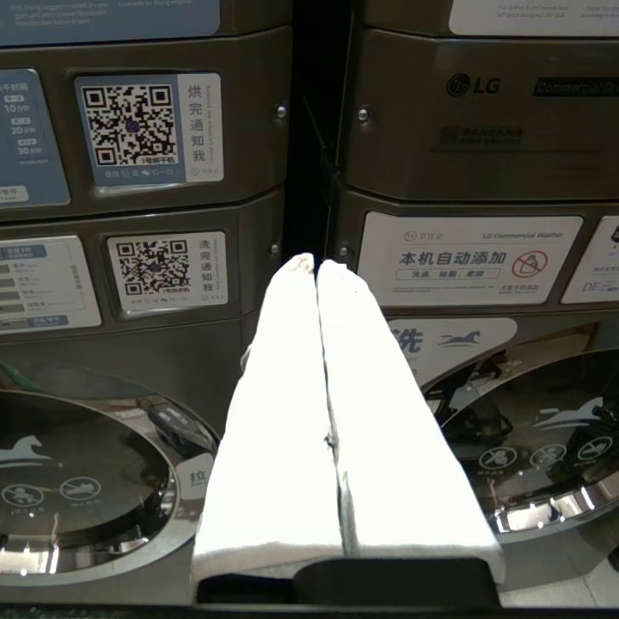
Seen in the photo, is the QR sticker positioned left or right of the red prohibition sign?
left
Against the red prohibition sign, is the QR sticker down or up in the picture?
up
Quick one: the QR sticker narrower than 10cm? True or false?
True
